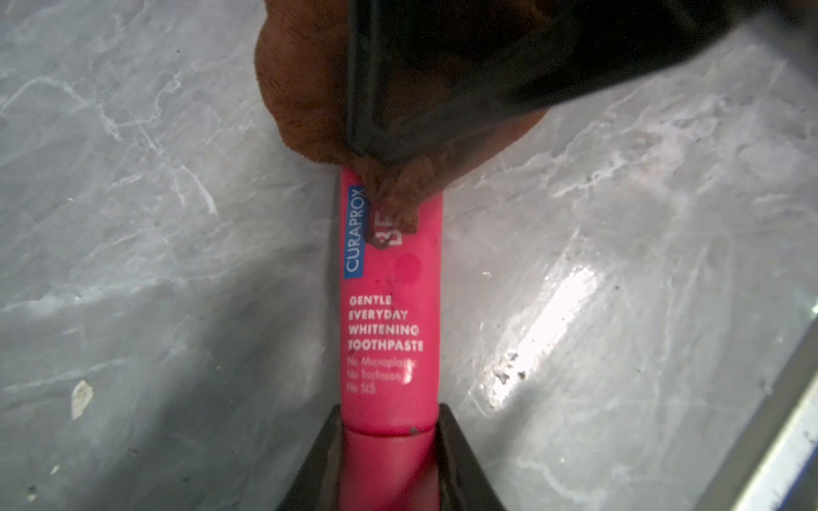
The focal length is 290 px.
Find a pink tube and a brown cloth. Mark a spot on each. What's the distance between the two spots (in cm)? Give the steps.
Pink tube: pixel (390, 279), depth ≈ 9.1 cm
Brown cloth: pixel (305, 94), depth ≈ 9.1 cm
Gap across the image ≈ 6.1 cm
Depth gap = 9.1 − 9.1 = 0.0 cm
Total distance = √(gap across the image² + depth gap²) = √(6.1² + 0.0²) = 6.1 cm
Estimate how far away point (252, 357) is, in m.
0.112
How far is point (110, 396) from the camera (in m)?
0.114
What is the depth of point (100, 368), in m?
0.116
